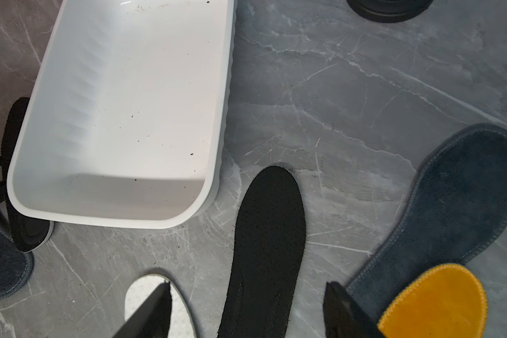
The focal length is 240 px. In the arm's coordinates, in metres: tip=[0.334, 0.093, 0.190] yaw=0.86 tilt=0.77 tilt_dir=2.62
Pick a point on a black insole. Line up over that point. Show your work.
Black insole: pixel (270, 232)
Spot straight below the gripper: (279, 260)
Error right in the picture ≈ -0.009 m
Error up in the picture ≈ 0.027 m
Picture right, in the arm's axes = (cos(yaw), sin(yaw)) = (cos(0.86), sin(0.86)) = (0.652, 0.758)
Picture up, in the arm's axes = (-sin(yaw), cos(yaw)) = (-0.758, 0.652)
Move = error right · picture right + error up · picture up = -0.009 · (0.652, 0.758) + 0.027 · (-0.758, 0.652) = (-0.026, 0.011) m
New position = tip + move = (0.334, 0.093) + (-0.026, 0.011) = (0.308, 0.104) m
Distance to move = √((-0.026)² + 0.011²) = 0.028 m
Lined up to begin with (within 0.02 m)? 0.028 ≥ 0.02, so no
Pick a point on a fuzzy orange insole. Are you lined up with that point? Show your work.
Fuzzy orange insole: pixel (432, 323)
Spot straight below the gripper: (279, 260)
Error right in the picture ≈ 0.140 m
Error up in the picture ≈ -0.049 m
Picture right, in the arm's axes = (cos(yaw), sin(yaw)) = (cos(0.86), sin(0.86)) = (0.652, 0.758)
Picture up, in the arm's axes = (-sin(yaw), cos(yaw)) = (-0.758, 0.652)
Move = error right · picture right + error up · picture up = 0.140 · (0.652, 0.758) + (-0.049) · (-0.758, 0.652) = (0.128, 0.074) m
New position = tip + move = (0.334, 0.093) + (0.128, 0.074) = (0.462, 0.167) m
Distance to move = √(0.128² + 0.074²) = 0.148 m
Lined up (within 0.02 m)? 0.148 ≥ 0.02, so no
